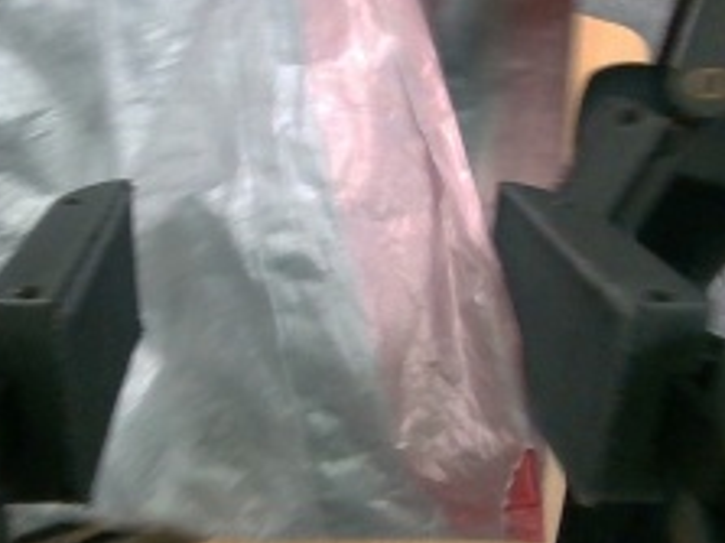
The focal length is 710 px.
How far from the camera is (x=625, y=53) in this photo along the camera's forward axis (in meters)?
0.547

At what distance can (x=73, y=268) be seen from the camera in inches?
3.22

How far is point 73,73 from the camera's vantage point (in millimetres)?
181

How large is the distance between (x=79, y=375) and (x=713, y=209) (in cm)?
49.3

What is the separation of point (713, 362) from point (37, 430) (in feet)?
0.244

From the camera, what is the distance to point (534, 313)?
100mm

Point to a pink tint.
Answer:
[398, 196]

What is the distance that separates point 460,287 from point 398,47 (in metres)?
0.038

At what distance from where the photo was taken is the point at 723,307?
1.239 meters

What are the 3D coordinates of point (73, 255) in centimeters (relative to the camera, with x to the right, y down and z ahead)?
(-3.6, -0.2, 8.5)

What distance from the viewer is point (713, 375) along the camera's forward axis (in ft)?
0.253

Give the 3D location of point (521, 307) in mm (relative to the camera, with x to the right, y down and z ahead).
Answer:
(22, 5, 105)

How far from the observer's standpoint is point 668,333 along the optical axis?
80 mm

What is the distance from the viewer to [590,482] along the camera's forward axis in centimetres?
8.7
